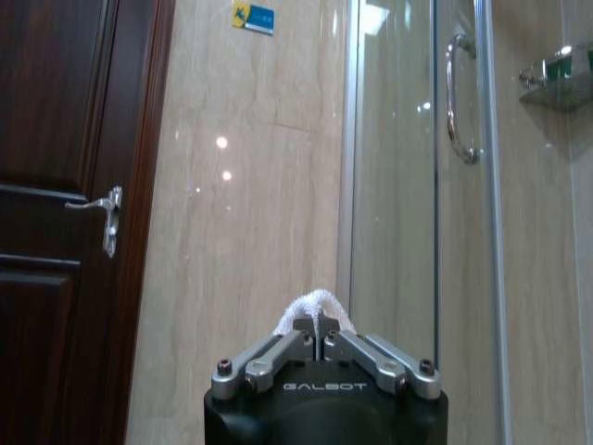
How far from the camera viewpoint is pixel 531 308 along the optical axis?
39.04 inches

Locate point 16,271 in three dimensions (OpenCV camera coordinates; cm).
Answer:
(-74.0, 8.3, 77.1)

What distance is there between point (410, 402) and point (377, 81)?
2.911ft

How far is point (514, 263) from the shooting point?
39.32 inches

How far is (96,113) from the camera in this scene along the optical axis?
2.818 ft

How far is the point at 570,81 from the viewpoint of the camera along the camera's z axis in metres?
1.018

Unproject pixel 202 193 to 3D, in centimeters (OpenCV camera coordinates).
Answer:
(-26.6, -7.0, 80.2)

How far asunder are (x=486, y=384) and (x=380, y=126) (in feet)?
1.983

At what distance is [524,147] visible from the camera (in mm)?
1066

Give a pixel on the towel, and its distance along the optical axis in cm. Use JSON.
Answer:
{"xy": [315, 304], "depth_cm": 20.8}

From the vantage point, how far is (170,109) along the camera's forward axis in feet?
2.659

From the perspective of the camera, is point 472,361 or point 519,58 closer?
point 472,361

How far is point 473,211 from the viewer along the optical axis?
0.466m

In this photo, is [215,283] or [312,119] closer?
[215,283]

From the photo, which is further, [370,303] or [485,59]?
[370,303]

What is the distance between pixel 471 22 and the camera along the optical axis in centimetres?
50.8

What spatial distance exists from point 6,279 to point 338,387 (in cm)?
99.9

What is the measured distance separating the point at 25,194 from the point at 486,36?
3.568 feet
